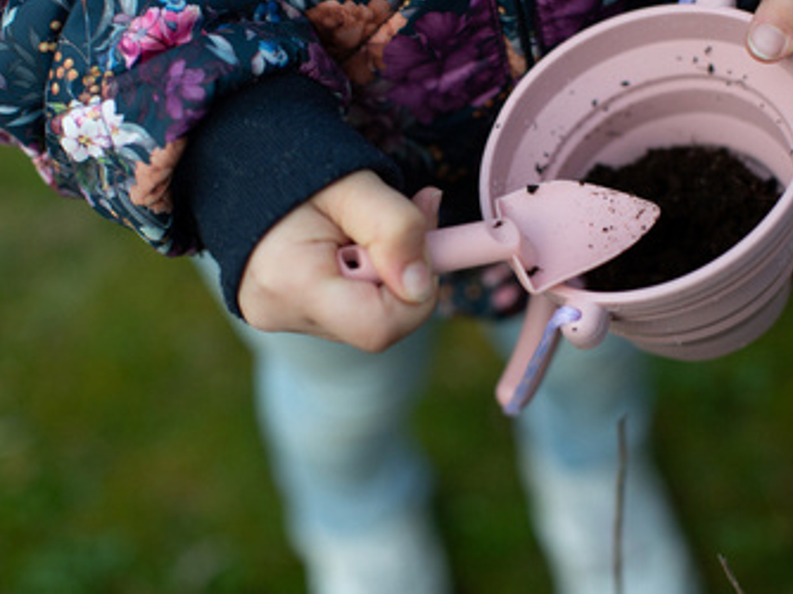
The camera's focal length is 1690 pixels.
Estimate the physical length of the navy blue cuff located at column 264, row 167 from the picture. 70 mm
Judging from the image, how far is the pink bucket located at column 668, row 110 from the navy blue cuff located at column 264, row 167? 190 mm
